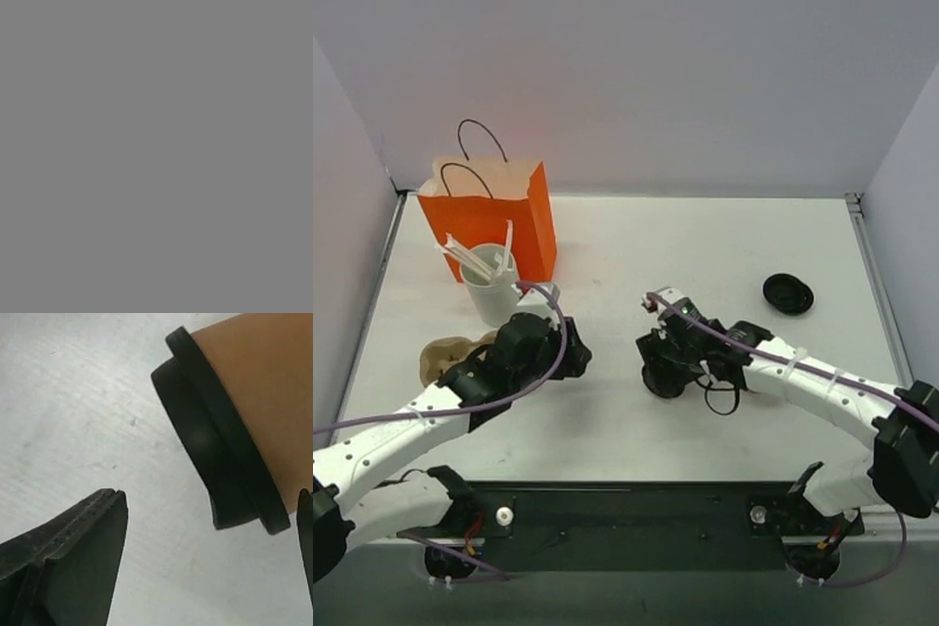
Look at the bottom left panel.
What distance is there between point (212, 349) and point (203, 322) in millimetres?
74

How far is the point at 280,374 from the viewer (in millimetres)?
144

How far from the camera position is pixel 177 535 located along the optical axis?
25.5 cm

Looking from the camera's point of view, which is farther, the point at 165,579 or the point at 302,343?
the point at 165,579

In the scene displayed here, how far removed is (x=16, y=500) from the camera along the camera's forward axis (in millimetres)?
269

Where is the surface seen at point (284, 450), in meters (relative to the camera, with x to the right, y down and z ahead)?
(0.041, -0.006, 0.146)

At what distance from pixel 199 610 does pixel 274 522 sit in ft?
0.419

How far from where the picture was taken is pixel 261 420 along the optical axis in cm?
14.4

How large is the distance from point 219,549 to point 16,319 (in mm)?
159

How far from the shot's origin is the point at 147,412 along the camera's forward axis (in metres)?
0.237

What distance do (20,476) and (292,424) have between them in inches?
6.62

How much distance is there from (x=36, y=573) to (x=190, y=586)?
18.6 centimetres

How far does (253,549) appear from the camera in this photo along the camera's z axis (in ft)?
0.813

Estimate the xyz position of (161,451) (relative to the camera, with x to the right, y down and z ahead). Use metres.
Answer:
(0.003, -0.010, 0.242)

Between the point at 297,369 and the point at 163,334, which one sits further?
the point at 163,334

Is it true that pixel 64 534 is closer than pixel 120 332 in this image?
Yes

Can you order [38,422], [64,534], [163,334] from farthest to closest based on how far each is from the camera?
[38,422], [163,334], [64,534]

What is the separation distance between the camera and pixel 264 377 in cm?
14.4

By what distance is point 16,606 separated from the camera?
3.14 inches

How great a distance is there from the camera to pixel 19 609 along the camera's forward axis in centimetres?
8.1

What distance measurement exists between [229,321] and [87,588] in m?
0.100

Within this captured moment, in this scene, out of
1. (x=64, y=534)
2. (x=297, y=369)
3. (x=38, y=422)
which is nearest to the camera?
(x=64, y=534)

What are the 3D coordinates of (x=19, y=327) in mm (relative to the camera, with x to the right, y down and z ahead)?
(-69, -72, 237)
